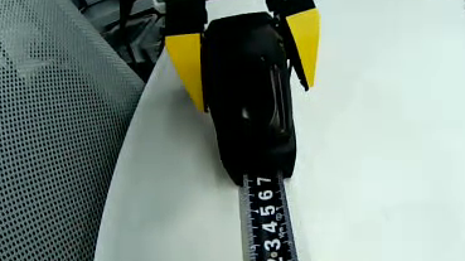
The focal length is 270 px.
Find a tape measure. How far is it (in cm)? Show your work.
Position in the image: (270, 240)
Edge pixels: (249, 244), (293, 238)
Apparent span = sqrt((293 - 249)^2 + (244 - 238)^2) = 44 px
True span ≈ 2.3 cm
Distance = focal length * true span / apparent span = 270 * 2.3 / 44 = 14.1 cm
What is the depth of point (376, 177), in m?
0.159
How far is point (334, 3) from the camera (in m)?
0.367
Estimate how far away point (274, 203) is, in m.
0.145
